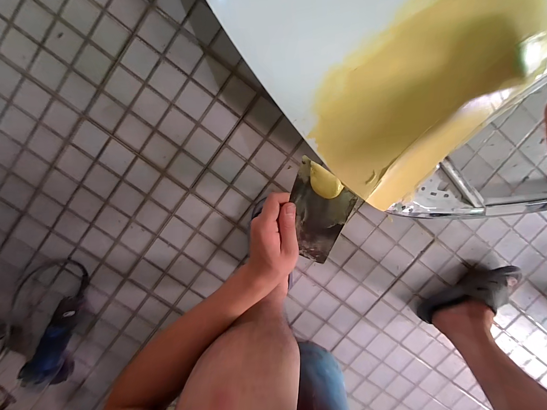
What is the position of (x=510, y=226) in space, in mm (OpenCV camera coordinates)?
(671, 60, 656)

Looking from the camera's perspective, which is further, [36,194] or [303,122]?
[36,194]

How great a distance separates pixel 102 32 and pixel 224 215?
1.696 feet

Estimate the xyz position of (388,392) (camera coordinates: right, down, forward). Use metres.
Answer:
(0.369, 0.604, 0.749)

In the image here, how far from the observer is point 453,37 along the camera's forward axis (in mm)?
360

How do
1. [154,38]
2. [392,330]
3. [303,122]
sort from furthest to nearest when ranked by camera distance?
[392,330] > [154,38] > [303,122]

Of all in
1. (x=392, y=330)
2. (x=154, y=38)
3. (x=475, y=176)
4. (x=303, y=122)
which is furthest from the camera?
(x=392, y=330)

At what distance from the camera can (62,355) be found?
0.64 metres

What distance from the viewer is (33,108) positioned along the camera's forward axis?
0.58 metres

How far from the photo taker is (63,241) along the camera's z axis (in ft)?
2.05

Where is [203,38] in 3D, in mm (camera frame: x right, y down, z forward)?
(-167, -400, 556)

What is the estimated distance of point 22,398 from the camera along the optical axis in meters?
0.70

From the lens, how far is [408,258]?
66.2cm

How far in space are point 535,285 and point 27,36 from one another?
1.56m

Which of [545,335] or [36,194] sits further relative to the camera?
[545,335]

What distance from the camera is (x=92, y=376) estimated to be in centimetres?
70.3

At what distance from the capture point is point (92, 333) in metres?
0.67

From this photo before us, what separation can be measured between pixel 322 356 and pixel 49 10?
3.674 ft

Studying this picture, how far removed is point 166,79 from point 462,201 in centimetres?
75.9

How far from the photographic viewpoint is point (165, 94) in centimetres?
56.9

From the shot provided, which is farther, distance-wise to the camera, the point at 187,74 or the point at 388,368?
the point at 388,368

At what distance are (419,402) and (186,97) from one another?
117.8cm

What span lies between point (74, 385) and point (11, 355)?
19.5 cm
